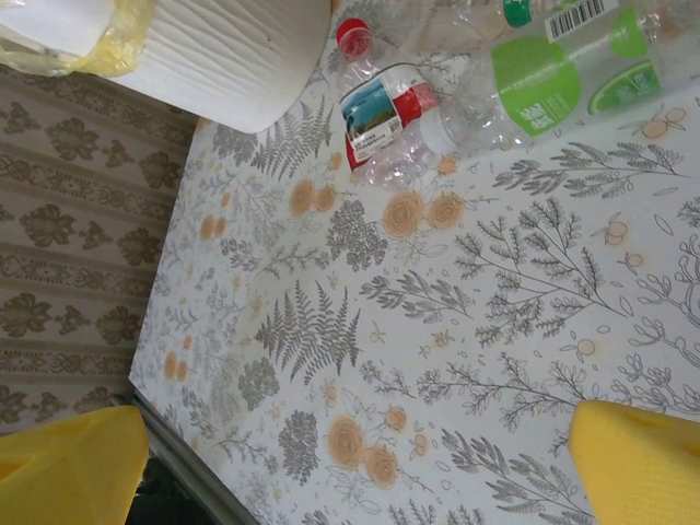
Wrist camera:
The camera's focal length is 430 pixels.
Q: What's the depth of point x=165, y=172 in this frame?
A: The camera is 768 mm from point x=165, y=172.
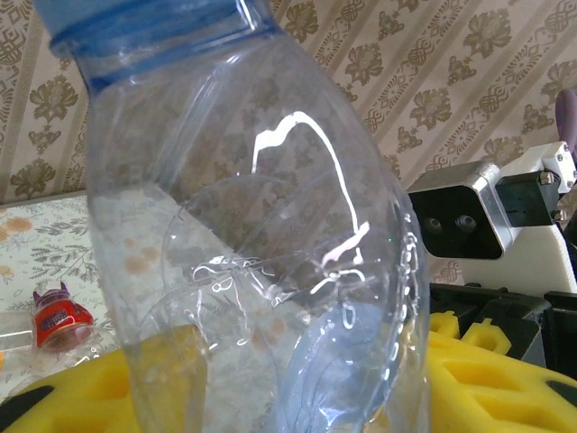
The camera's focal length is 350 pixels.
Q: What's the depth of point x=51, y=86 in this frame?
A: The camera is 472 mm from point x=51, y=86.
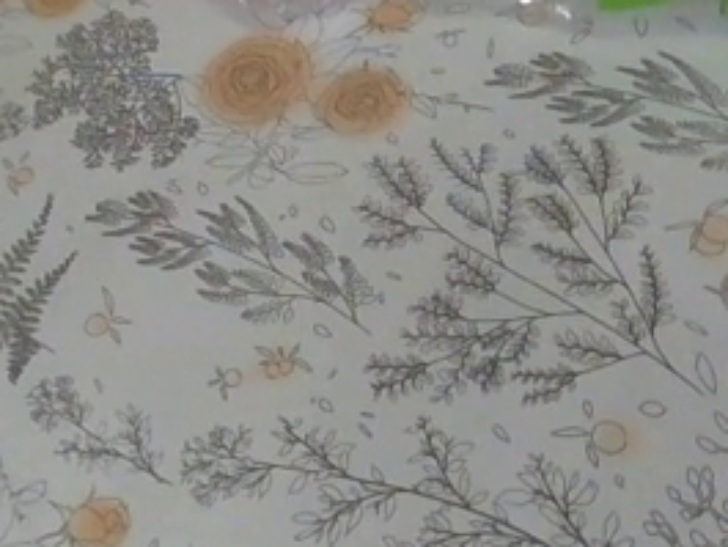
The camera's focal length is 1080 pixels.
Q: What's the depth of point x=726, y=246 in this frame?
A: The camera is 314 mm from point x=726, y=246.
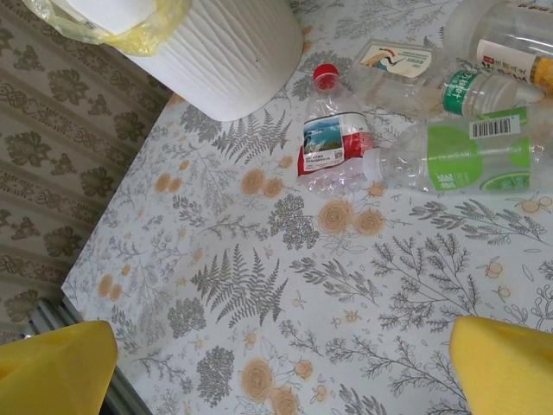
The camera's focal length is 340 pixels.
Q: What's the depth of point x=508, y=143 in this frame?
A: The camera is 254 mm from point x=508, y=143.
